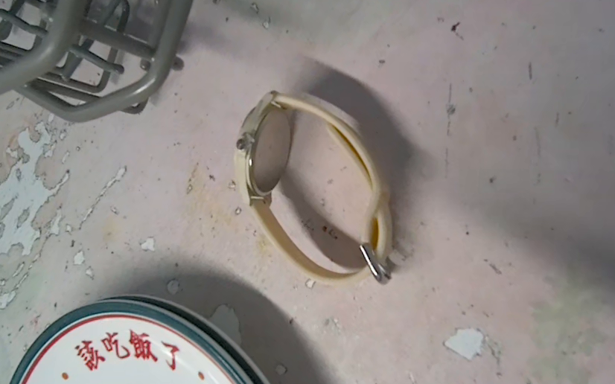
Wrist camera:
[request] Compute the depth of the surface at <187, 129> in camera coordinates. (in inches)
[reply] 8.9 inches.
[request] Compute the depth of the surface at <516, 286> in camera coordinates. (in inches)
[reply] 6.4 inches.
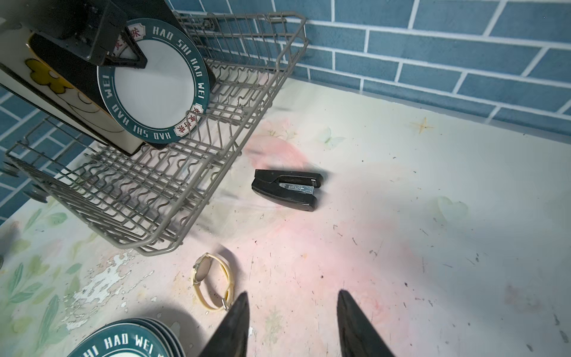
[request] Compute the depth of the surface at <232, 97> in camera coordinates. (in inches)
[reply] 17.8 inches.
[request] Compute the depth of the surface at <368, 343> in camera coordinates. (in inches)
[reply] 2.5 inches.
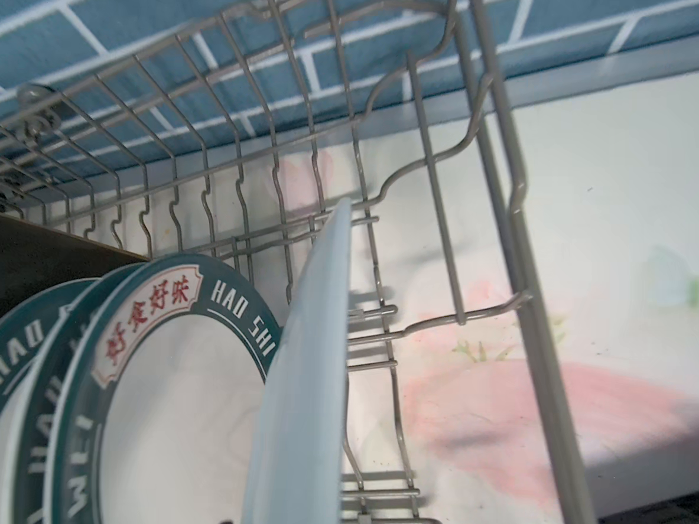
[request] Compute the depth of the surface at <171, 172> in camera coordinates. (in inches)
[reply] 12.0 inches.
[request] Compute the depth of the surface at <260, 191> in camera coordinates. (in inches)
[reply] 11.5 inches.
